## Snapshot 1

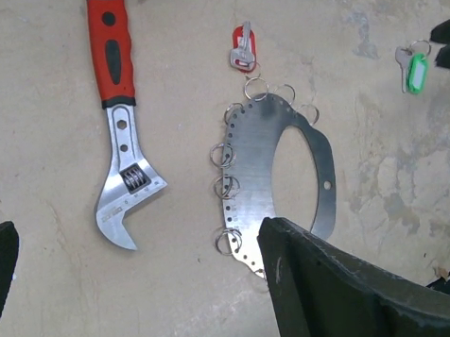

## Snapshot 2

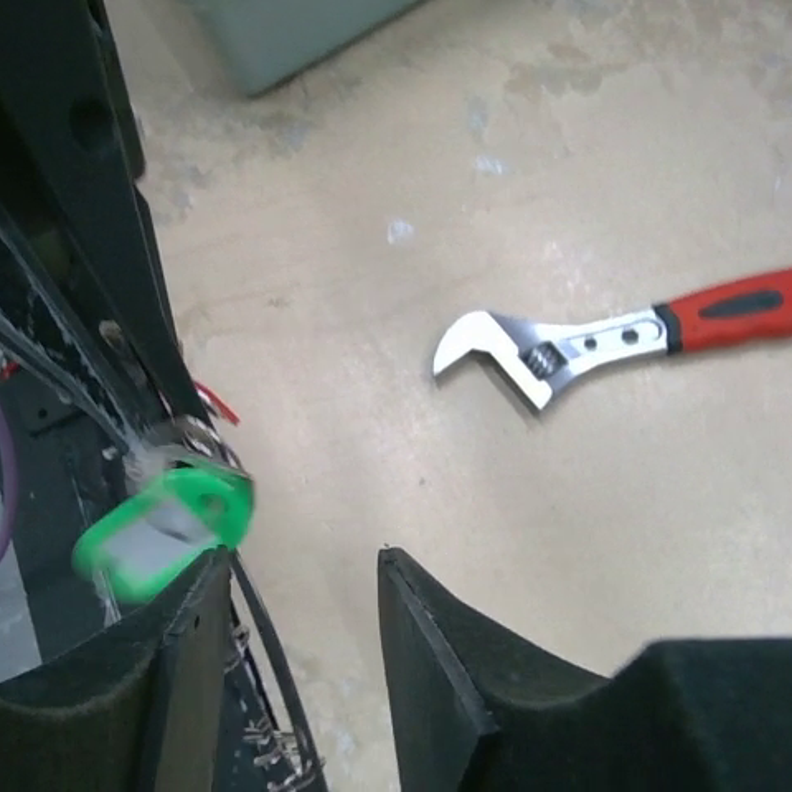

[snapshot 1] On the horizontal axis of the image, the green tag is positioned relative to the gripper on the right.
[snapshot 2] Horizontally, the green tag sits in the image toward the left.
